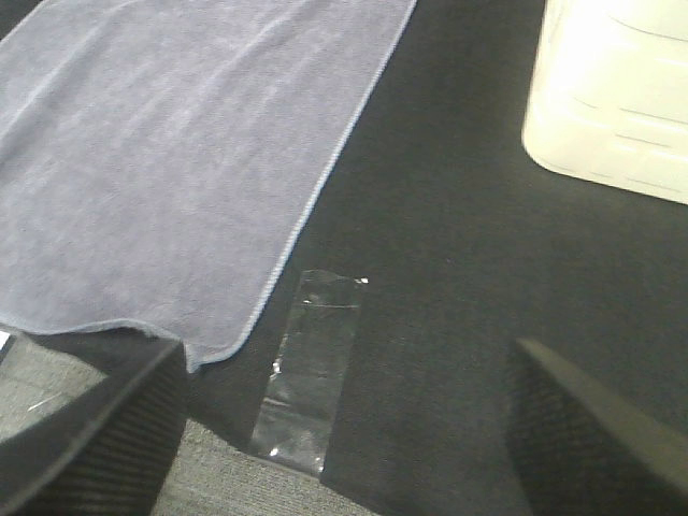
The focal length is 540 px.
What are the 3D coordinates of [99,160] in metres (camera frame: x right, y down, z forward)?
(-0.186, -0.060, 0.412)

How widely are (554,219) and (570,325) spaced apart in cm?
8.2

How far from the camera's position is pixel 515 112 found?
0.447 meters

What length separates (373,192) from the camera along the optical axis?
0.403 meters

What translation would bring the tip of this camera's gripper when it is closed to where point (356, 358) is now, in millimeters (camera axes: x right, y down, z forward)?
(7, 44, 220)

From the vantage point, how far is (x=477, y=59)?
0.476m

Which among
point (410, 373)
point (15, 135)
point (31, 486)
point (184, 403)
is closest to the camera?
point (31, 486)

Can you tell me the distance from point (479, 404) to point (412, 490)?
0.065 meters

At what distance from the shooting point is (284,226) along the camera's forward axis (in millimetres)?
387

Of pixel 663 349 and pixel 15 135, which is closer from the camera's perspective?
pixel 663 349

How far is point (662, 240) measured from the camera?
15.27 inches

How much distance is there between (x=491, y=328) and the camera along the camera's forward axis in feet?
1.156

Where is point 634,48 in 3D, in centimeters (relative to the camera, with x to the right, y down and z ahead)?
(15.6, -10.3, 29.3)

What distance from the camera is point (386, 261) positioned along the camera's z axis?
1.230ft

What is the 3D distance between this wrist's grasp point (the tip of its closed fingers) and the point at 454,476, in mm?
223

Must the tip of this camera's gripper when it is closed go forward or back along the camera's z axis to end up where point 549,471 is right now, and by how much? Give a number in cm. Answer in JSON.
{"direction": "back", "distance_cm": 2.2}

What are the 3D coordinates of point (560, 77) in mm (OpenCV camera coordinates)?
(138, -103, 345)

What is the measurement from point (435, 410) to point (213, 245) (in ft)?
0.605

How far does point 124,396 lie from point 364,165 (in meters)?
0.341

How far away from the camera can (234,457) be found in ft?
1.034

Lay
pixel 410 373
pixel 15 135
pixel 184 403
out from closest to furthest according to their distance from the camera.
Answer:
1. pixel 184 403
2. pixel 410 373
3. pixel 15 135

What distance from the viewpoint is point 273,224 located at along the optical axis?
1.273 ft

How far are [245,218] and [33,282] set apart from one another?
0.143m

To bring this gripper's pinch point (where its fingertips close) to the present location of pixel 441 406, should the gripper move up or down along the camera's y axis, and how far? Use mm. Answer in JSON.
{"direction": "down", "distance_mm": 70}

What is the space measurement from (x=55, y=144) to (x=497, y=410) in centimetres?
37.2

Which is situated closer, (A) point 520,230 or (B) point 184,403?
(B) point 184,403

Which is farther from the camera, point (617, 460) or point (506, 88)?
point (506, 88)
